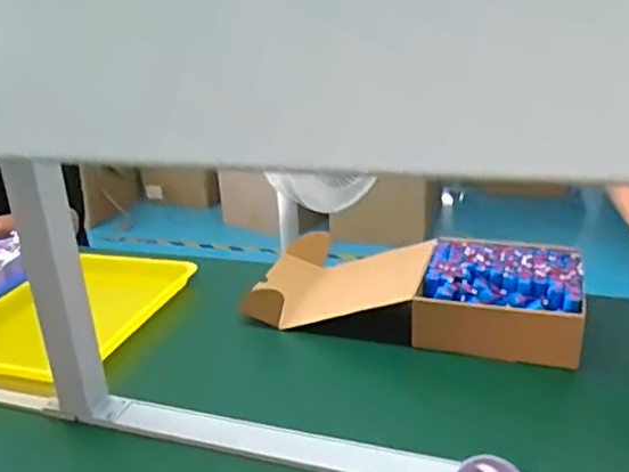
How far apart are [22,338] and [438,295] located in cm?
59.0

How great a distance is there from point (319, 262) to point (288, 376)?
0.612 ft

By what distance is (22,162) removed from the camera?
57.0cm

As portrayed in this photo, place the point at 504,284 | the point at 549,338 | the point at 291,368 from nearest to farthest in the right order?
the point at 549,338 < the point at 504,284 < the point at 291,368

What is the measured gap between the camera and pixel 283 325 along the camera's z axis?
0.901m

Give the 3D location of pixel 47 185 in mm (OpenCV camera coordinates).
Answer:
(-251, -48, 596)

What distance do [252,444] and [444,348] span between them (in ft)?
0.846

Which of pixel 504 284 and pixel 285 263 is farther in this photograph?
pixel 285 263

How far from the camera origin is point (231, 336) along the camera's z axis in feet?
2.890

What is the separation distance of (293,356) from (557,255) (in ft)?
1.263

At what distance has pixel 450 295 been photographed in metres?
0.814

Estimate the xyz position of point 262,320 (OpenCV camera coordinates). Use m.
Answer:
(-0.071, 0.117, 0.884)

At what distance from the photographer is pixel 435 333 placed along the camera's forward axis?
79.2 centimetres

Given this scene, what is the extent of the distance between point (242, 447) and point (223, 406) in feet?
0.577

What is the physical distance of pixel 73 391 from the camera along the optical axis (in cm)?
71.3

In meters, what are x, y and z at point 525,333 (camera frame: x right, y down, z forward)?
(0.245, 0.113, 0.762)

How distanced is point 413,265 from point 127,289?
0.422m

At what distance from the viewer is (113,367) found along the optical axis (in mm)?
821

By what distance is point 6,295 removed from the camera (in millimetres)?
953

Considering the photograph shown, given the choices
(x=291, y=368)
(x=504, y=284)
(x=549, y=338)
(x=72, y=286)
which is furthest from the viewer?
(x=291, y=368)

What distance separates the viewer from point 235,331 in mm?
883

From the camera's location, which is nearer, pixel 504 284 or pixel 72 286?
pixel 72 286

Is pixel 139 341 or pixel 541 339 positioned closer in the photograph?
pixel 541 339
